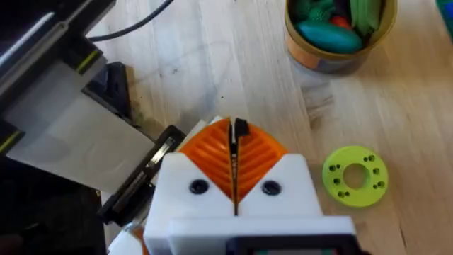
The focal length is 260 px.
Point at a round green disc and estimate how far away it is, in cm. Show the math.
Position in the image: (362, 197)
Edges: (322, 176), (387, 176)
Size in pixels = 387 - 322 = 65 px
True size ≈ 9.0 cm
Depth = focal length × true size / size in pixels = 260 × 9.0 / 65 = 36.0 cm
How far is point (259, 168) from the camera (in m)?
0.148
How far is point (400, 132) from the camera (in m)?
0.401
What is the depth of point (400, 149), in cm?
39.6
